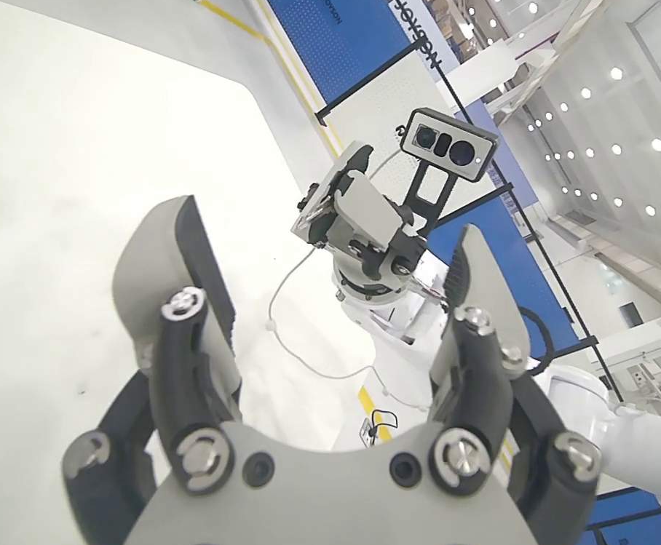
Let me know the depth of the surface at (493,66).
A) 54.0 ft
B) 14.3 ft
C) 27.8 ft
B)
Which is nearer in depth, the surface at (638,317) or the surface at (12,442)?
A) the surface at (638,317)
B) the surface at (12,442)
B)
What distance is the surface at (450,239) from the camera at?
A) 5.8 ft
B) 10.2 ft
B)
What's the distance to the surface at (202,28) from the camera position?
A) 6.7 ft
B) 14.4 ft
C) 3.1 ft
A)
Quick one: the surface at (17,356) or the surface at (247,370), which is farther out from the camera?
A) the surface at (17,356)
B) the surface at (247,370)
B)
